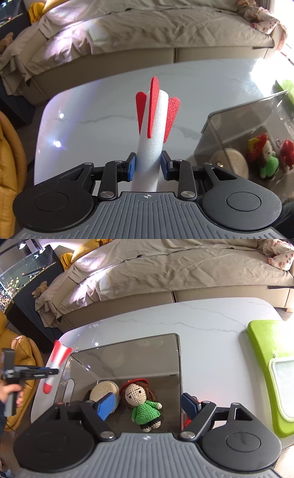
What is the true 3D distance from the spot at 127,164 to the white foam rocket at 156,126?
(a) 25 millimetres (b) 48 millimetres
(b) 48 millimetres
which of the white foam rocket at 156,126 and the marble table at 92,110 does the camera see from farther away
(a) the marble table (b) the white foam rocket
(a) the marble table
In terms of distance to the camera, which is greater: the spot at 134,123 or the spot at 126,222?
(a) the spot at 126,222 (b) the spot at 134,123
(b) the spot at 134,123
The marble table at 92,110 is how far from the spot at 102,55?
(a) 533 millimetres (b) 825 millimetres (c) 1279 millimetres
(a) 533 millimetres
